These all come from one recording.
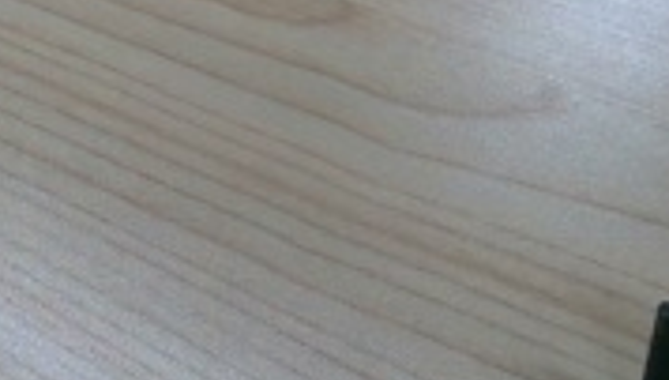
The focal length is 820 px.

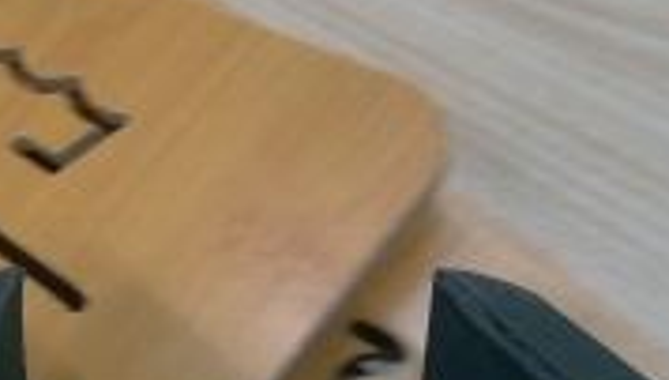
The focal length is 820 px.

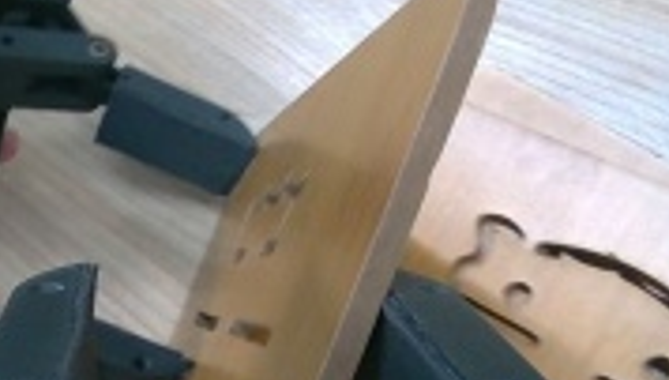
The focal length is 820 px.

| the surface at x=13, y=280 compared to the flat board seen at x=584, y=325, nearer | The flat board seen at x=584, y=325 |
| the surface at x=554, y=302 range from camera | 7.5 inches |
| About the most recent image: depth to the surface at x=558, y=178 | 7.8 inches |
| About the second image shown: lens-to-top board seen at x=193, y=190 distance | 4.6 inches |
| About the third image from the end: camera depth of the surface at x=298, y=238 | 4.4 inches |
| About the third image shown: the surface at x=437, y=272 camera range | 7.9 inches |
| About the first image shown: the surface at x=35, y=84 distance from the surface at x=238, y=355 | 2.0 inches |
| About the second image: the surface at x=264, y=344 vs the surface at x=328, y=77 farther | The surface at x=328, y=77 |
